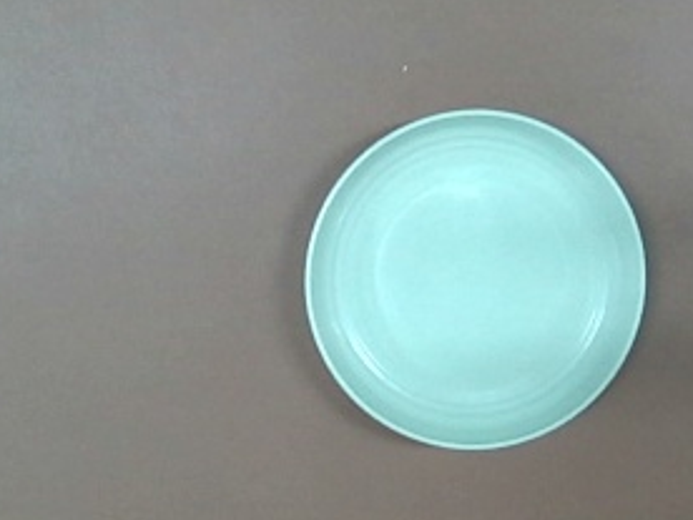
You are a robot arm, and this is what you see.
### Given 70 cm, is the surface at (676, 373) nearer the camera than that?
Yes

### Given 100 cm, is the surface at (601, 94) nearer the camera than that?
Yes

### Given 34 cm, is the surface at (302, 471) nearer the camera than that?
No

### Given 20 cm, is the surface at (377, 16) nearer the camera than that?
No

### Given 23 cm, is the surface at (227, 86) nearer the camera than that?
No

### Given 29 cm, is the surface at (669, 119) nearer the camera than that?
No

